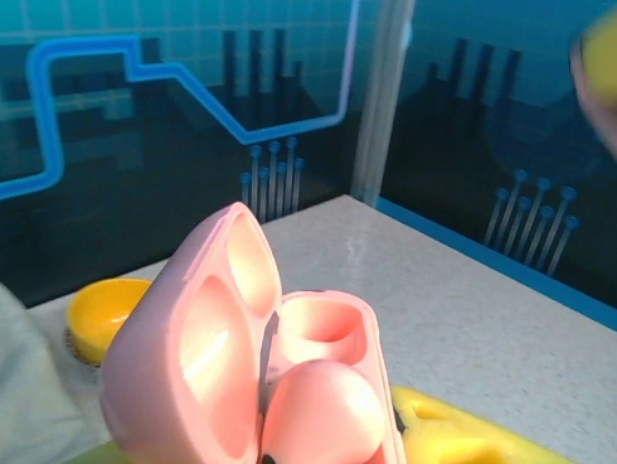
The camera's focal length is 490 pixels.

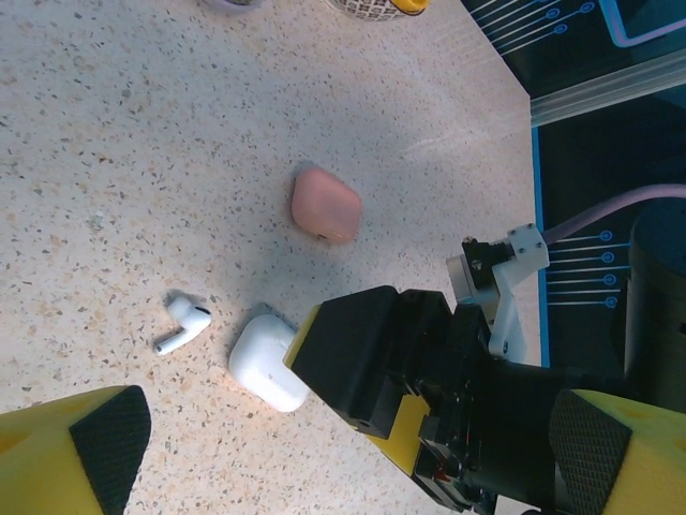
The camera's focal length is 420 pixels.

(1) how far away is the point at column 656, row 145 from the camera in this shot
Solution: 0.660 metres.
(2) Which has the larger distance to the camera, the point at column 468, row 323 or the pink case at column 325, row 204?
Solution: The pink case at column 325, row 204.
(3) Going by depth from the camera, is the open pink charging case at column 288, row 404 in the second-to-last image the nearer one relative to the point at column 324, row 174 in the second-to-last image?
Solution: Yes.
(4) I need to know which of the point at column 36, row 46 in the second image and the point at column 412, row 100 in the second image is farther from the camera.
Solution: The point at column 412, row 100 in the second image.
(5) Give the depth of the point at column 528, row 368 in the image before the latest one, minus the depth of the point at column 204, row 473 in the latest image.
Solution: 0.338 metres.
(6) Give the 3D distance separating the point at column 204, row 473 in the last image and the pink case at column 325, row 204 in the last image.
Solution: 0.178 metres.
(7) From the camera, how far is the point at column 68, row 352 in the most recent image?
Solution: 0.184 metres.
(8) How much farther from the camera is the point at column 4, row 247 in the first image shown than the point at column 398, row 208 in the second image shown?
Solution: 0.142 metres.
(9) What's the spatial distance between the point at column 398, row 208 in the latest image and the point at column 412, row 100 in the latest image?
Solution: 0.127 metres.
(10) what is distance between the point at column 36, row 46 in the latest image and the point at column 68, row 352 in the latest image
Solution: 0.139 metres.
